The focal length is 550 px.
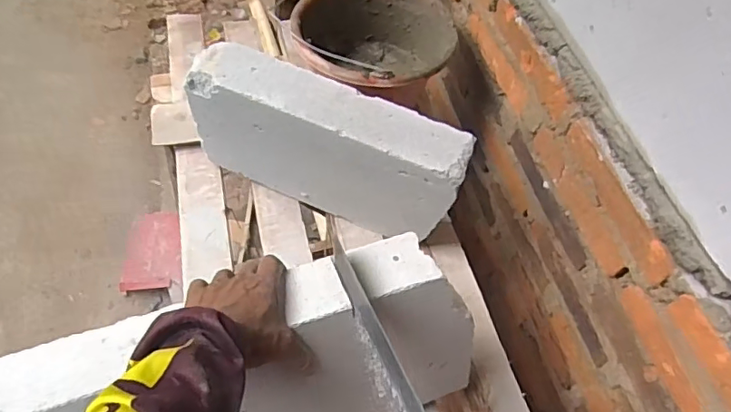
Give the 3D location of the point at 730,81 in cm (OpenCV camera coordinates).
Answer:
(32.8, -11.2, 49.1)

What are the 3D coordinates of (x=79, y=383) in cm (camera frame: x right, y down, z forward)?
(-23.5, 14.6, 44.9)

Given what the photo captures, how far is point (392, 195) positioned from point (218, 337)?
37.0 centimetres

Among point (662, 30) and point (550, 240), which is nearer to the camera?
point (662, 30)

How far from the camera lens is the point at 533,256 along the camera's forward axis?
873 millimetres

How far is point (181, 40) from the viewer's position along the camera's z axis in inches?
41.99

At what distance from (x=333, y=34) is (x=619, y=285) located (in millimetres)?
572

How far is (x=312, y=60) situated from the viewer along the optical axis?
766 mm

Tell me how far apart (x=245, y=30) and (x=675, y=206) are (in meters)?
0.864

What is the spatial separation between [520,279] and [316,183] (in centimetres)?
40.2

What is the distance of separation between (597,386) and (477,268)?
0.399 m

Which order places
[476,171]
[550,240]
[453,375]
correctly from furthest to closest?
1. [476,171]
2. [550,240]
3. [453,375]

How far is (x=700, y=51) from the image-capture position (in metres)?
0.516

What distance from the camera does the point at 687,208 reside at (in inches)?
22.54

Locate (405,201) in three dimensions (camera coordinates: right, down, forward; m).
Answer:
(0.052, -0.006, 0.708)

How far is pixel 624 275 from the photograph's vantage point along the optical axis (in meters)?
0.654

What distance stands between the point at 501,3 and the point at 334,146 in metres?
0.359

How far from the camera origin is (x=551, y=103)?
733 mm

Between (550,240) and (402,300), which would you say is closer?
(402,300)

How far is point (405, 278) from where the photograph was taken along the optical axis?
1.715 feet

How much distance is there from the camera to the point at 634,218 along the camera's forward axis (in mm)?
611

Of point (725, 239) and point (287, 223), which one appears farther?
point (287, 223)

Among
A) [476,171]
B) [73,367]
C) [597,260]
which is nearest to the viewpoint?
[73,367]
